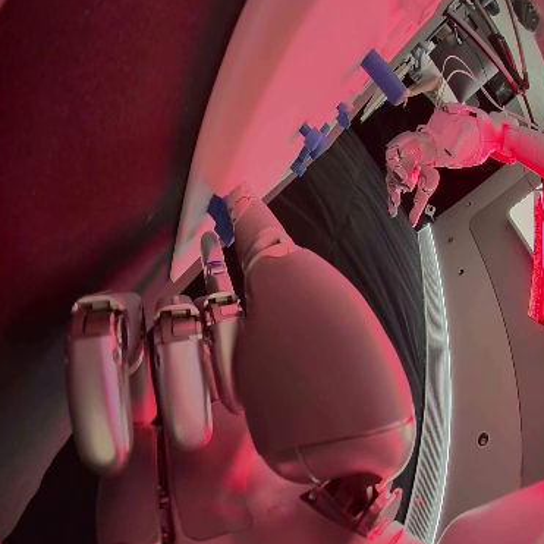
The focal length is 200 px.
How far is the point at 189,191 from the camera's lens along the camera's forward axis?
9.3cm

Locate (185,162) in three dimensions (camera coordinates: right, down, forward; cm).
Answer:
(-4.0, -4.1, 8.1)

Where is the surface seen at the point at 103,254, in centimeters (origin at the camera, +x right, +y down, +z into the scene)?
(-7.3, -0.7, 6.6)

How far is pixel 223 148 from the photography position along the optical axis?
77mm

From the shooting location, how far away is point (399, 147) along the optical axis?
0.326 meters

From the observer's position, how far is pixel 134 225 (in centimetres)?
7.6

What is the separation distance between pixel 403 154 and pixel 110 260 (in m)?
0.465

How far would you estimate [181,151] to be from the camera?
0.073 metres

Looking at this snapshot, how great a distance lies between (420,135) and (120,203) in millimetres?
474

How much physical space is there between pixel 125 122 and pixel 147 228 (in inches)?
2.24

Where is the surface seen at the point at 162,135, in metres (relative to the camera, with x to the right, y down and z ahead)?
(-0.038, -0.039, 0.056)

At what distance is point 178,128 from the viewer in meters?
0.061

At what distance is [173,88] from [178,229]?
0.274 ft

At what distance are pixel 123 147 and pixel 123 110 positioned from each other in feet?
0.036

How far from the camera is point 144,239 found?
92 mm

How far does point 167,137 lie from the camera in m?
0.060

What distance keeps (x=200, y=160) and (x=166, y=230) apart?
0.159 feet

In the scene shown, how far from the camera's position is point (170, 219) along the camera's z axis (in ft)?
0.348
